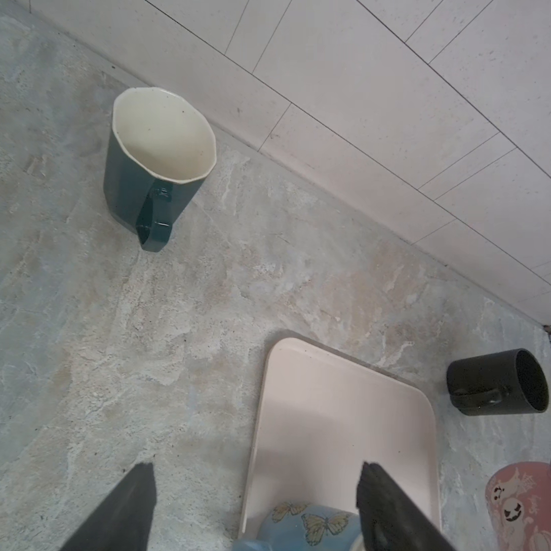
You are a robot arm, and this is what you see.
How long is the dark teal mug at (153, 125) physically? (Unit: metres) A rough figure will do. approximately 0.12 metres
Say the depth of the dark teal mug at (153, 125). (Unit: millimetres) approximately 304 millimetres
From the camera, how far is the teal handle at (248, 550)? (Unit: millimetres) approximately 257 millimetres
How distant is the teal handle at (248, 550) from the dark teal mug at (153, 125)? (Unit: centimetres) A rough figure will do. approximately 34 centimetres
